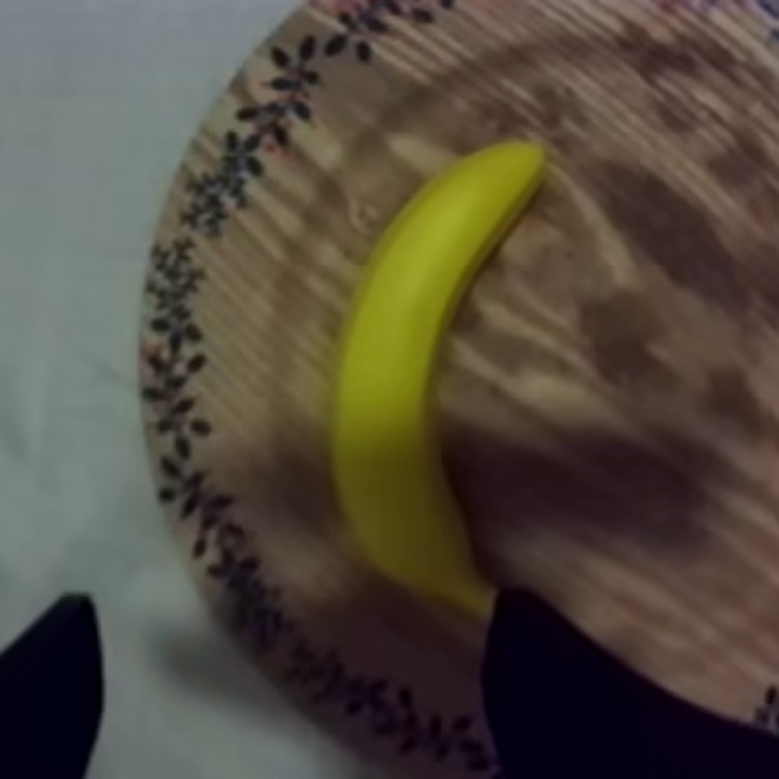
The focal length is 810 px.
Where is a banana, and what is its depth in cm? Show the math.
Location: (419, 396)
Opposite edges: (403, 584), (453, 164)
Apparent size = sqrt((453 - 403)^2 + (584 - 164)^2) = 423 px
Real size: about 15.0 cm
Distance from the camera = focal length * real size / apparent size = 810 * 15.0 / 423 = 28.7 cm
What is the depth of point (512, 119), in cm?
26.4
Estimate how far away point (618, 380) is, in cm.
26.2
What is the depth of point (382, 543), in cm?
27.9
